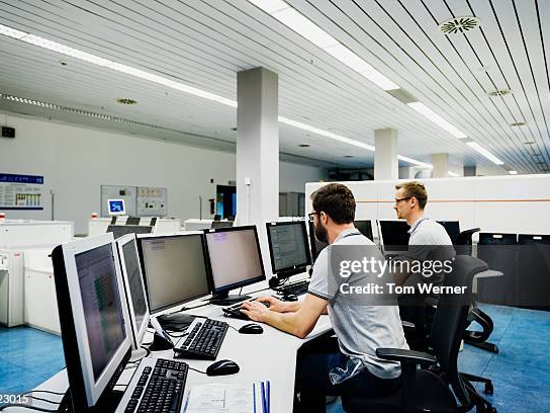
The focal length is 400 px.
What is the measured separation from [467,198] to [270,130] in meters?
3.14

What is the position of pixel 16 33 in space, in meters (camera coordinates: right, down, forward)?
(-2.70, -1.80, 4.14)

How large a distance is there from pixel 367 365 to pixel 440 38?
371 centimetres

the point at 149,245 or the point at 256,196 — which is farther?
the point at 256,196

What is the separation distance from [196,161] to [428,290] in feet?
30.3

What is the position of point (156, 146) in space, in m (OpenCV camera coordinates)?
(-3.03, -1.53, 10.13)

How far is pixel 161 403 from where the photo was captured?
1.14m

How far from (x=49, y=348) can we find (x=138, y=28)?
3.20 meters

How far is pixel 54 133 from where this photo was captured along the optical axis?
26.5 feet

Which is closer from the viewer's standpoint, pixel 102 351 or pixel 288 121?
pixel 102 351

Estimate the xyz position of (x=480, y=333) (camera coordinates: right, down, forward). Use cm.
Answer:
(180, 111, 351)

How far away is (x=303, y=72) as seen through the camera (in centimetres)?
522

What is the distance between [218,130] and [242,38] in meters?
4.81

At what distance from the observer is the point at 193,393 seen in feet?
4.13

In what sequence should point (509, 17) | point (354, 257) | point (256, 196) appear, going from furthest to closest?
point (256, 196) → point (509, 17) → point (354, 257)

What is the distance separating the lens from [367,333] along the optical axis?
172 centimetres

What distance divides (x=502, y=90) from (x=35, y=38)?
20.1ft

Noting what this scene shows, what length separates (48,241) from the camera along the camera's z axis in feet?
17.5

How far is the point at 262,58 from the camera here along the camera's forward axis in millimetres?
4753

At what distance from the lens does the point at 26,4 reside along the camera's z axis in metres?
3.52

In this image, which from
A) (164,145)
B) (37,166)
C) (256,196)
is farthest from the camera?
(164,145)

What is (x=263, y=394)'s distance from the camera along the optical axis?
126 centimetres

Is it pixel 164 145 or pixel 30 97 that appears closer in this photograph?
pixel 30 97
